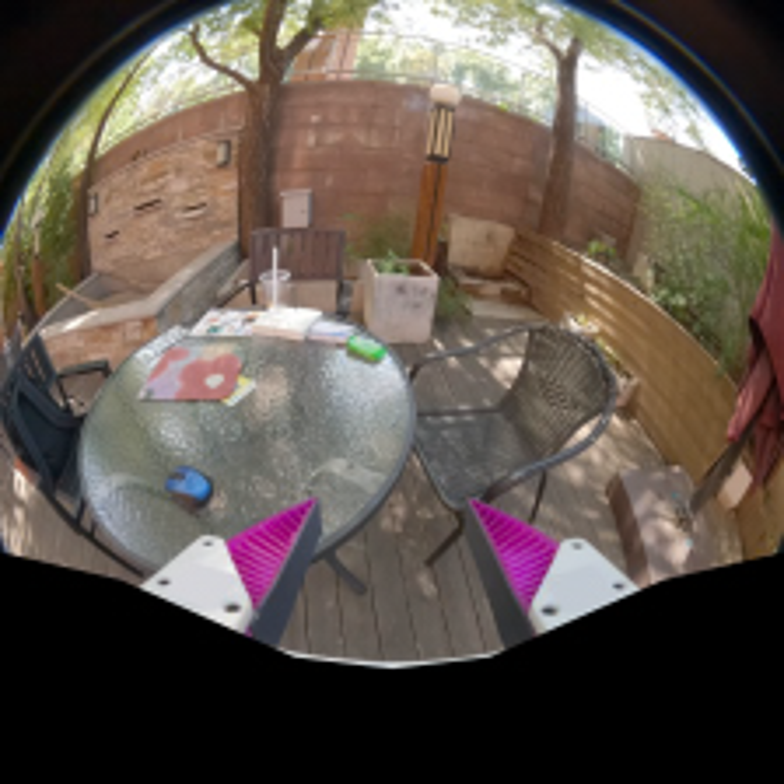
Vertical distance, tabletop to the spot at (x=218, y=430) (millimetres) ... 0
